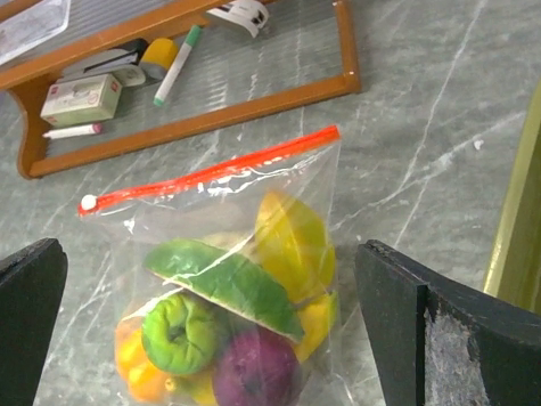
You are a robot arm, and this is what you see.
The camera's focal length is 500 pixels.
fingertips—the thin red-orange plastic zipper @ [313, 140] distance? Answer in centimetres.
Distance from the fingertips to the thin red-orange plastic zipper: 26.5 centimeters.
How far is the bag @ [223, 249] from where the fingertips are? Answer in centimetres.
The distance separating the bag from the fingertips is 25.2 centimeters.
